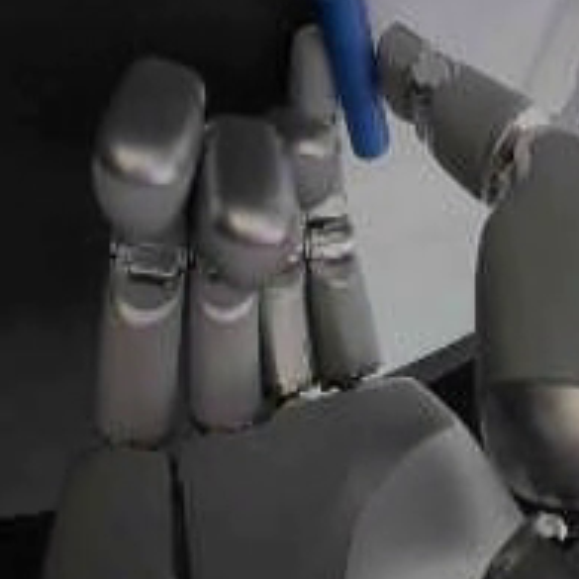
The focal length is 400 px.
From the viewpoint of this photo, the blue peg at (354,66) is 11.1 cm away.
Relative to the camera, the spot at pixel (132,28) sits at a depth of 10.4 cm.
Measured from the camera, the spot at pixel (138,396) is 8.9 cm away.
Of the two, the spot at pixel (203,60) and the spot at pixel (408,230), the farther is the spot at pixel (408,230).
